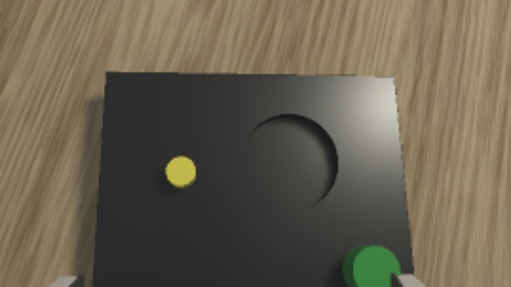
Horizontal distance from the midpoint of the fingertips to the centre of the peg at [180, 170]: 4.8 cm
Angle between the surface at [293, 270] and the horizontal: 0°
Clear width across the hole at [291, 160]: 4.2 cm
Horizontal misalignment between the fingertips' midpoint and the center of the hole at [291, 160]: 5.6 cm
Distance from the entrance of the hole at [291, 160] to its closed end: 0.7 cm
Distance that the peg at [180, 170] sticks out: 0.9 cm
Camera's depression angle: 77°
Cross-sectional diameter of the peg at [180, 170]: 1.2 cm
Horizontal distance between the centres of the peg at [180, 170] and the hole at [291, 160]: 4.7 cm
